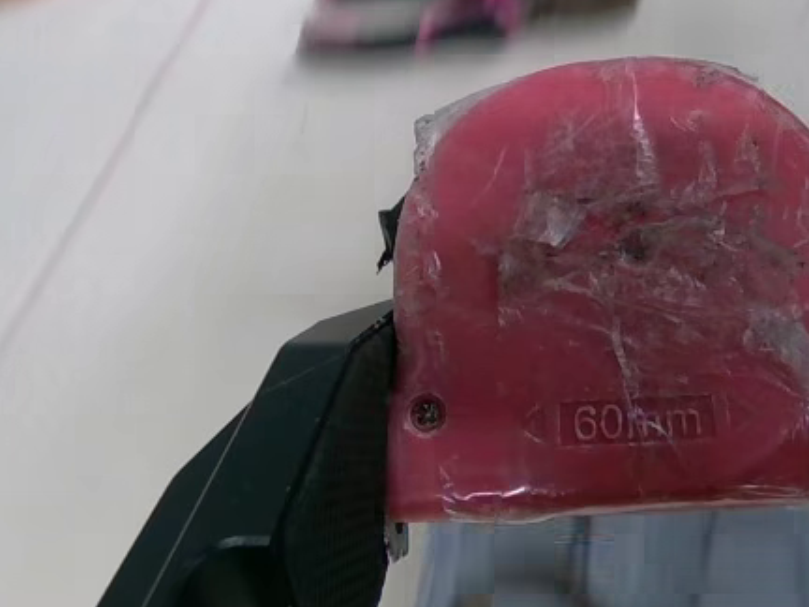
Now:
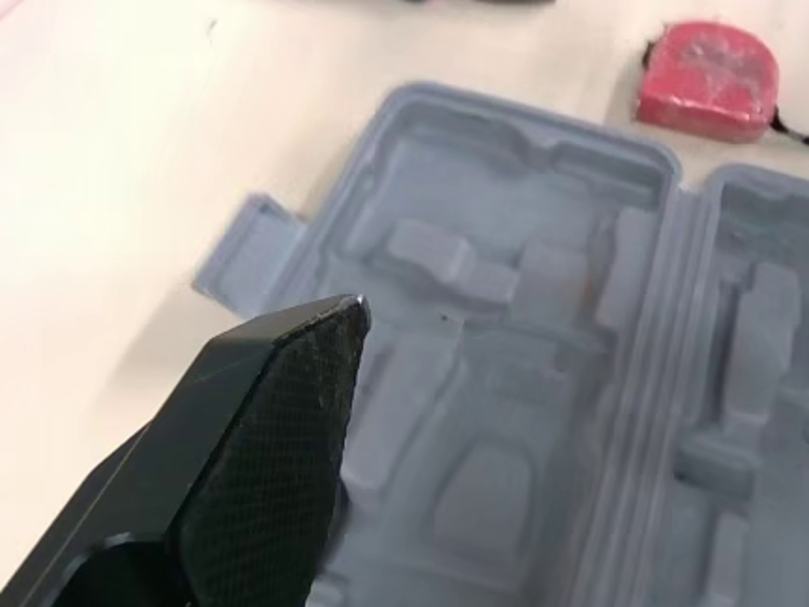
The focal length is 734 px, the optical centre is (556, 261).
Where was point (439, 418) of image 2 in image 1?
hidden
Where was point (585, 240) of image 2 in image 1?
hidden
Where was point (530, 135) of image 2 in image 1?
hidden
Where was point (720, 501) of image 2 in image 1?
out of view
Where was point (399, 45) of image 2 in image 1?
hidden
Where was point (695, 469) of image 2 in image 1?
out of view
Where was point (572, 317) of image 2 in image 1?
hidden
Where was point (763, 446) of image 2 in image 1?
out of view
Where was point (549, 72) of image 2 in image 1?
hidden
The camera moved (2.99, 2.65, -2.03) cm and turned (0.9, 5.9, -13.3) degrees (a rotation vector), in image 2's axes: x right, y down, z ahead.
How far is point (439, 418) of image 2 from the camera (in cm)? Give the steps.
Match in image 1: hidden, so can't triangulate
Estimated depth: about 23.2 cm
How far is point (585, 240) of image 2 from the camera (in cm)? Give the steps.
Match in image 1: hidden, so can't triangulate
Estimated depth: about 27.8 cm
